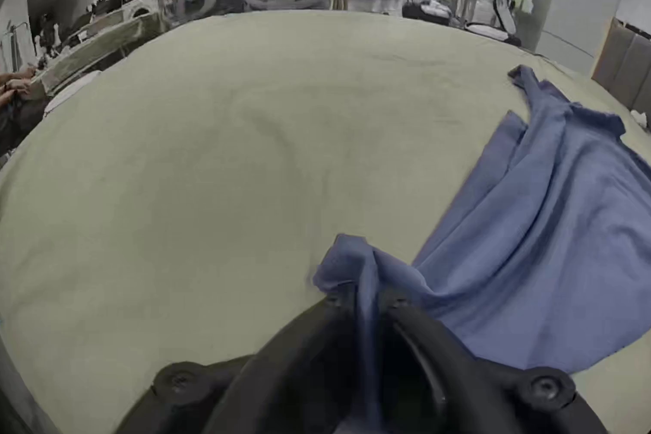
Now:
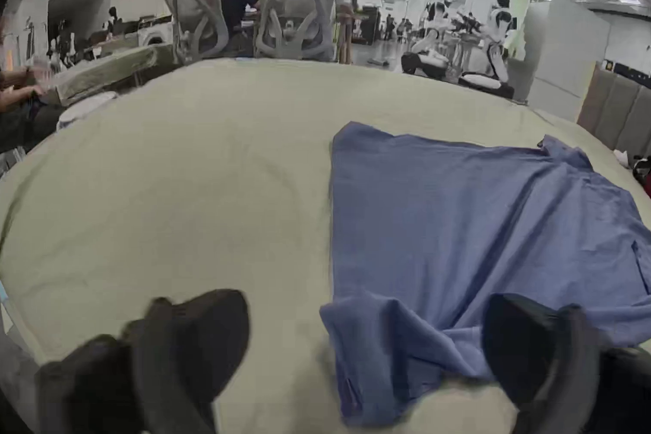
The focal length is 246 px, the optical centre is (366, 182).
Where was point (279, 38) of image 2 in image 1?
out of view
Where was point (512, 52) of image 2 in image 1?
[519, 4]
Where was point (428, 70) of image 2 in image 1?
[430, 19]
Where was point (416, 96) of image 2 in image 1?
[421, 39]
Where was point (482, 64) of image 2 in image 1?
[488, 15]
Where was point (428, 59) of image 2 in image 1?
[429, 9]
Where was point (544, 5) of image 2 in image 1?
out of view
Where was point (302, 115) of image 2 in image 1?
[295, 60]
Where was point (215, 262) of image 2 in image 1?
[183, 253]
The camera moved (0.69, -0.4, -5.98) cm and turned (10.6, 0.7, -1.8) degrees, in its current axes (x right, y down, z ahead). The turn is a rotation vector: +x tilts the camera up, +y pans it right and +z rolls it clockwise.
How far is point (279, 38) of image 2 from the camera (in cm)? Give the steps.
Same point in image 1: out of view, so can't triangulate
Depth: about 115.1 cm
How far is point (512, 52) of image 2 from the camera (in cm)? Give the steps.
Same point in image 1: (519, 4)
Lens distortion: too large to triangulate
Depth: about 280.7 cm
